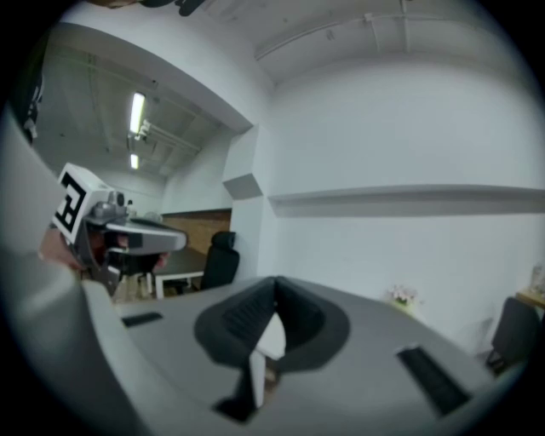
[request] What's the range from the camera to pixel column 295, row 214?
[reply] around 102.8 cm
[request] When you look at this picture and think about how far things are from the camera, which would you say is nearer, pixel column 247, row 249 or pixel column 188, row 131?
[reply] pixel column 247, row 249
[request] What is the depth value of pixel column 249, row 272?
[reply] around 94.4 cm
[request] how far is it pixel column 249, row 272 to pixel column 174, row 195
[reply] around 365.0 cm
[request] What's the distance from my viewpoint to pixel column 251, row 215?
[reply] around 103.7 cm
